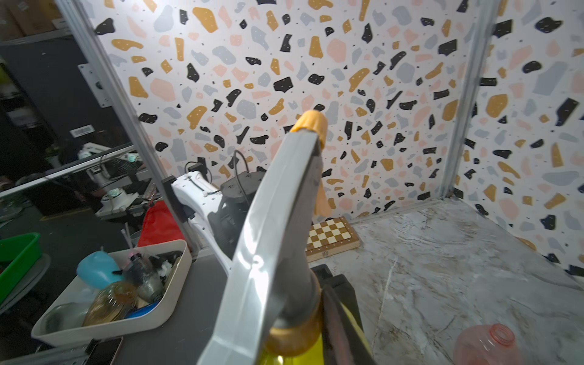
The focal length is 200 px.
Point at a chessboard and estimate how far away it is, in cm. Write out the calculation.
Pixel: (333, 237)
Edges: (324, 221), (334, 254)
Span in pixels = sqrt((334 - 324)^2 + (254 - 221)^2) = 34 px
True span: about 11.9 cm
Depth = focal length * true span / span in pixels = 200 * 11.9 / 34 = 70.0 cm
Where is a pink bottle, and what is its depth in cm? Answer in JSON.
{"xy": [485, 345], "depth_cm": 34.8}
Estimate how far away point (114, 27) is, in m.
0.49
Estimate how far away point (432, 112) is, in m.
0.69
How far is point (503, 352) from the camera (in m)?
0.33
